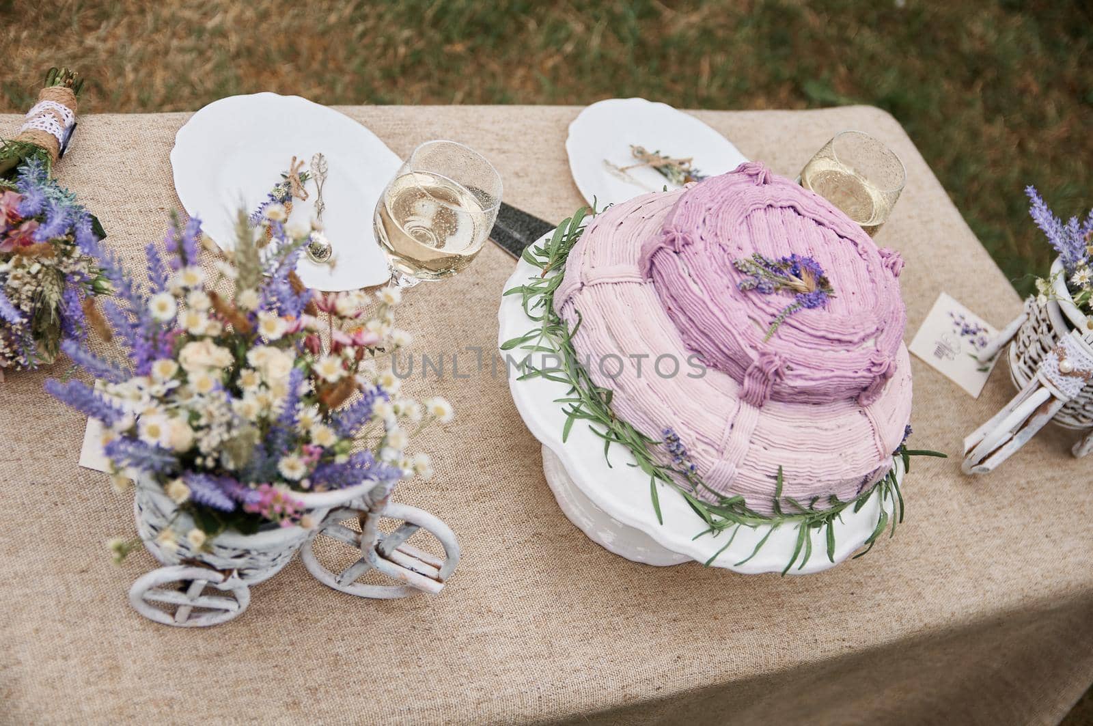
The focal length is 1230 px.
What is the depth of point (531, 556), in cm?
99.0
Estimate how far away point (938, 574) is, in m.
1.094
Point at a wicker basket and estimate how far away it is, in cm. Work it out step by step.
Location: (218, 549)
Endpoints: (138, 520), (291, 558)
Apparent size = √((291 - 138)² + (558 - 520)²) = 158 px
True size ≈ 10.1 cm
Depth = focal length · true size / apparent size = 1230 · 10.1 / 158 = 78.6 cm
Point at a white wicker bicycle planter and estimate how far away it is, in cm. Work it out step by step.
Location: (280, 547)
Endpoints: (129, 589), (453, 537)
Apparent size = √((453 - 129)² + (589 - 537)²) = 328 px
True size ≈ 22.2 cm
Depth = focal length · true size / apparent size = 1230 · 22.2 / 328 = 83.2 cm
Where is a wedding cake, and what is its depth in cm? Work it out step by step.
Location: (744, 337)
Endpoints: (597, 216), (892, 462)
Apparent size = √((892 - 597)² + (462 - 216)²) = 384 px
True size ≈ 28.0 cm
Depth = focal length · true size / apparent size = 1230 · 28.0 / 384 = 89.7 cm
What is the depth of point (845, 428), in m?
0.907
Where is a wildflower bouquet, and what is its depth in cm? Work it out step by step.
Location: (246, 387)
Endpoints: (65, 341), (446, 420)
Apparent size = √((446 - 65)² + (420 - 341)²) = 389 px
True size ≈ 23.4 cm
Depth = focal length · true size / apparent size = 1230 · 23.4 / 389 = 74.0 cm
